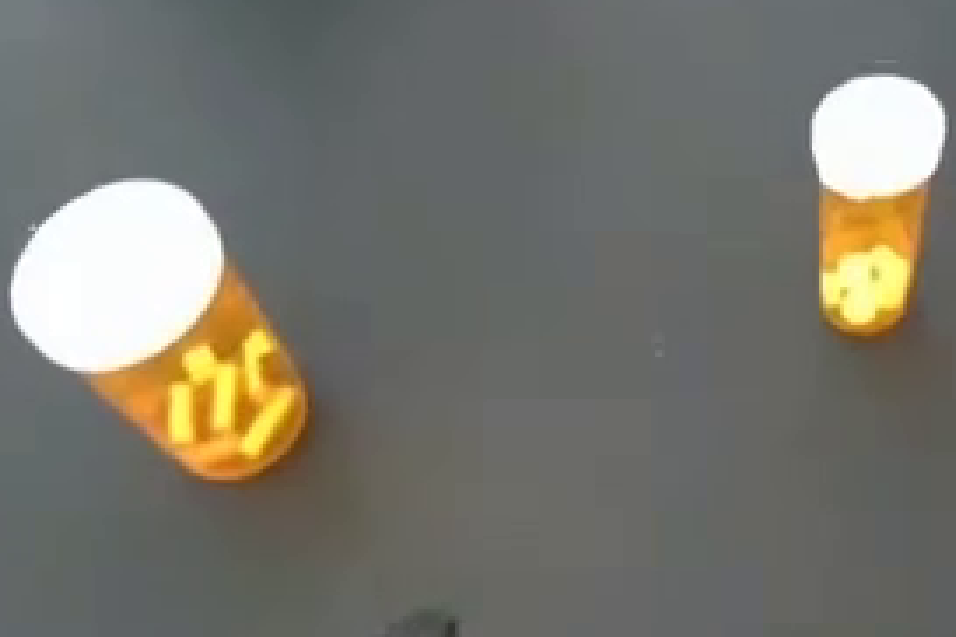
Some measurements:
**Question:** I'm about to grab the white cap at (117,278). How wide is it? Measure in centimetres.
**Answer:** 4.6 centimetres

